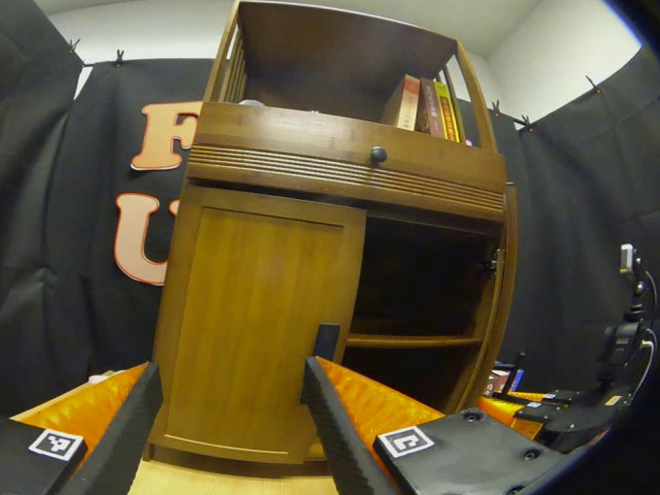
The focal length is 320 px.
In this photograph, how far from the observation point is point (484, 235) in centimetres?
54.3

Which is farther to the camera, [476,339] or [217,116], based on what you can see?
[476,339]

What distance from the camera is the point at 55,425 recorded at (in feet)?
0.188

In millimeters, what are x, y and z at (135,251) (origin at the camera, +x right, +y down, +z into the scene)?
(-645, 26, 892)

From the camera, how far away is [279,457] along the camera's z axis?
17.33 inches

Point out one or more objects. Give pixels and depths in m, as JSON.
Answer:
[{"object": "shelf", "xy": [405, 341], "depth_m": 0.513}, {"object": "wooden shoe cabinet", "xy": [346, 161], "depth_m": 0.484}, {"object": "dark vertical handle", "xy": [326, 343], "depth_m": 0.426}]

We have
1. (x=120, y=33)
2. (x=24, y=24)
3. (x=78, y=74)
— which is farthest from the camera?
(x=120, y=33)

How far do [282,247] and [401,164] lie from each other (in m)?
0.253

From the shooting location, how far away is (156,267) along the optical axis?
2.967 feet

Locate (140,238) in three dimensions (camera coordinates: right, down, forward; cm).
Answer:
(-62.8, -2.8, 89.7)

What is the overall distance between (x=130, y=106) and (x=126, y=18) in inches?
50.71

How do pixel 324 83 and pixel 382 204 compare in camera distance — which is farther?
pixel 324 83

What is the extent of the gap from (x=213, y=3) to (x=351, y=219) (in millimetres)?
2149

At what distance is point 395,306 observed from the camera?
93.5cm

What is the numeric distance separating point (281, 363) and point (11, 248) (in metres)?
0.942

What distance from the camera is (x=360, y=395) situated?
0.121 metres

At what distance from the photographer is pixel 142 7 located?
127.8 centimetres

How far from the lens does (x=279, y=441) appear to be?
443 mm
